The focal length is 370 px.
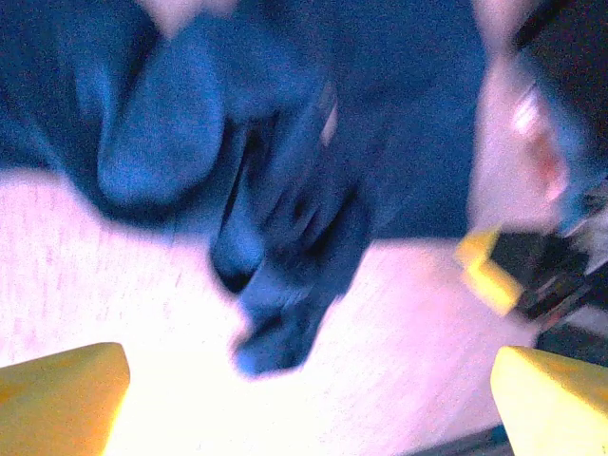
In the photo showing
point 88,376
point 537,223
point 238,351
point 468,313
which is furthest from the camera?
point 537,223

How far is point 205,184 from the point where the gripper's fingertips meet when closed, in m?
0.119

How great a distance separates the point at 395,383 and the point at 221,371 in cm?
22.3

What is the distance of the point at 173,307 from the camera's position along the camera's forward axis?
0.242 meters

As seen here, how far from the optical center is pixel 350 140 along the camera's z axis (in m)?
0.303

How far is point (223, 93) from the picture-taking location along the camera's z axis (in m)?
0.172

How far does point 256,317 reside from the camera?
0.909ft

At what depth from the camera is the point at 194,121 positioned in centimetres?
17.5

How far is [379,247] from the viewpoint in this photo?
1.159 feet

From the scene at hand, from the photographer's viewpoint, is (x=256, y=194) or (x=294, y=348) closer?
(x=256, y=194)

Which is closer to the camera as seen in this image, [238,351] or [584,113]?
[238,351]

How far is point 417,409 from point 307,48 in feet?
1.409

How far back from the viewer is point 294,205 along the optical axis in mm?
235

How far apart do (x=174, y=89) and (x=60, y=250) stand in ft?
0.356

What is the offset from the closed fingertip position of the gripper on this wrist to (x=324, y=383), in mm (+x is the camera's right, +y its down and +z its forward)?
(18, 109, 247)

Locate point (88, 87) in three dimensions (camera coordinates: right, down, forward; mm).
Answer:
(-109, -71, 186)

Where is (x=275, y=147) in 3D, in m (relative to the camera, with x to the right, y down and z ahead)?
(-0.015, -0.042, 0.194)

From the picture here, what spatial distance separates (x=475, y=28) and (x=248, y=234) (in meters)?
0.338

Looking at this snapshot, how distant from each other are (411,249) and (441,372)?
0.628ft

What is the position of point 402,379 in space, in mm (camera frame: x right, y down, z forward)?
(111, 172, 416)

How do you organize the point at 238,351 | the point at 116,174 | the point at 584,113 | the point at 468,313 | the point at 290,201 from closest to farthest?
the point at 116,174
the point at 290,201
the point at 238,351
the point at 584,113
the point at 468,313

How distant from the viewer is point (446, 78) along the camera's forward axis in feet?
1.191

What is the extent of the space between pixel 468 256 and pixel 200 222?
240 mm

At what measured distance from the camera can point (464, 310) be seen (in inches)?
18.61

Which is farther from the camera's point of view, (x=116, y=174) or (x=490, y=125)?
(x=490, y=125)

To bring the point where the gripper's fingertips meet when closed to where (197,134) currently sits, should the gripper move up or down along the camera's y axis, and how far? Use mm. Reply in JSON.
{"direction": "up", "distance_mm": 79}

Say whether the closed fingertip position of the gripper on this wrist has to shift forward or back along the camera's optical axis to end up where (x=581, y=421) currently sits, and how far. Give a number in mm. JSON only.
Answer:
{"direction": "back", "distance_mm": 28}
